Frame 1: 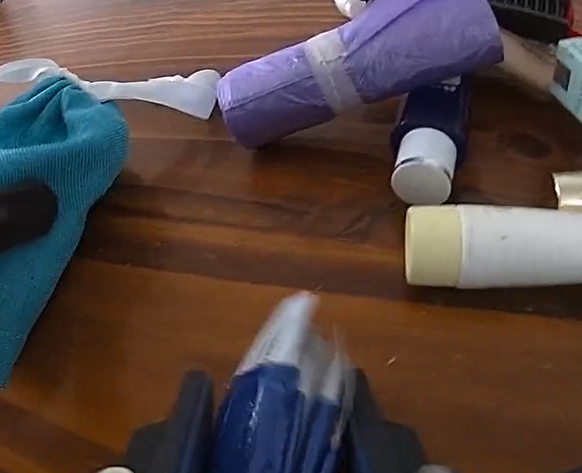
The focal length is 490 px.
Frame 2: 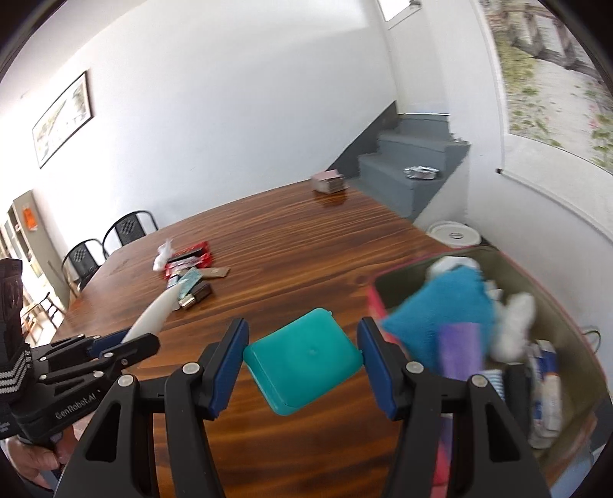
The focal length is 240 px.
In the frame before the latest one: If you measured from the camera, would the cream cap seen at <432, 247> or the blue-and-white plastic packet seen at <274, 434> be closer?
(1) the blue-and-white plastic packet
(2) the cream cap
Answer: 1
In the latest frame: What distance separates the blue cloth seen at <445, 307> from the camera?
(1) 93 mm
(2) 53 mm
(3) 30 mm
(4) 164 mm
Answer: 4
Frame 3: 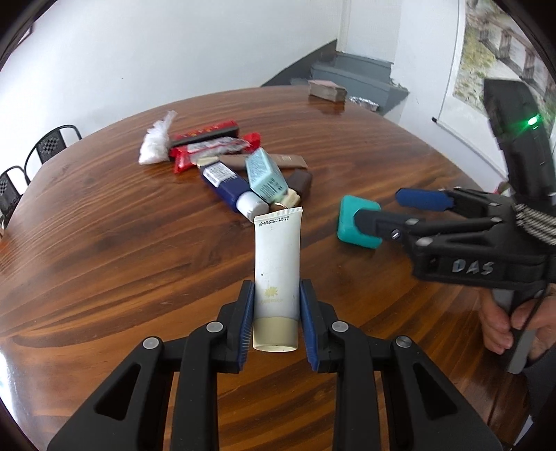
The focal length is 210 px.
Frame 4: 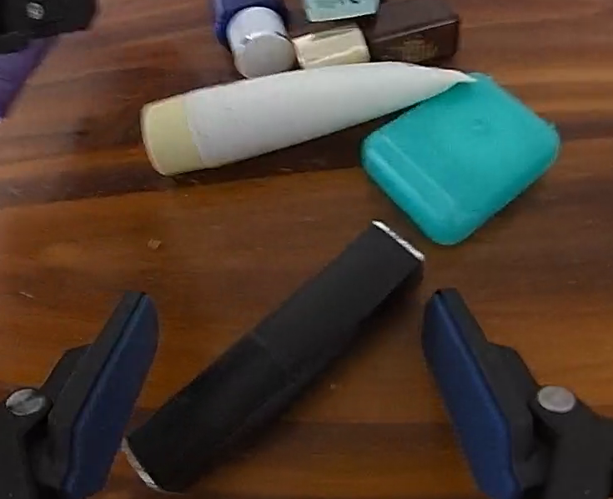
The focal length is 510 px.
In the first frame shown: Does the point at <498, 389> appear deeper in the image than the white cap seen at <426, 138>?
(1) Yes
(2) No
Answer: 2
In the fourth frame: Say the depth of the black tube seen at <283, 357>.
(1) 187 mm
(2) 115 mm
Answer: 2
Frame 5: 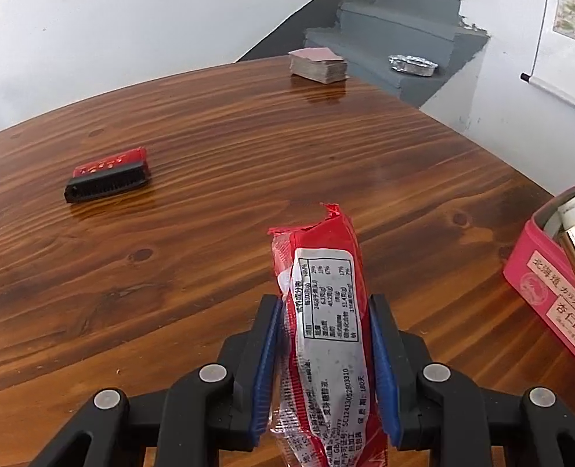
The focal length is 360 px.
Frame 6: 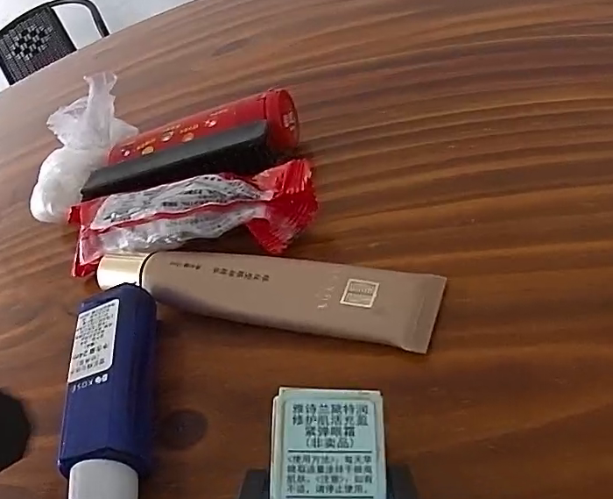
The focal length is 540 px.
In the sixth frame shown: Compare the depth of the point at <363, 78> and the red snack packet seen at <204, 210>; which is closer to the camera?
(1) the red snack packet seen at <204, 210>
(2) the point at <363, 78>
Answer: 1
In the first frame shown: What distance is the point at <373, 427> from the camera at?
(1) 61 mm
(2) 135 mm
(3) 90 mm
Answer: 3
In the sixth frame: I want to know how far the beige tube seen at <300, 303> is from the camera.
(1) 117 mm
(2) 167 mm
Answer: 2
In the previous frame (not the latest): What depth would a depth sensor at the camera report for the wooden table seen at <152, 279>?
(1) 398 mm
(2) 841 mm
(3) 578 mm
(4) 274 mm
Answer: 4
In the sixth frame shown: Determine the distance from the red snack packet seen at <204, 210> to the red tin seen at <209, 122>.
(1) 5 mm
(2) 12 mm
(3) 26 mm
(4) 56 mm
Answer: 4
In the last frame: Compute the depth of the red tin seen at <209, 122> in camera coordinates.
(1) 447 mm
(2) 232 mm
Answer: 2
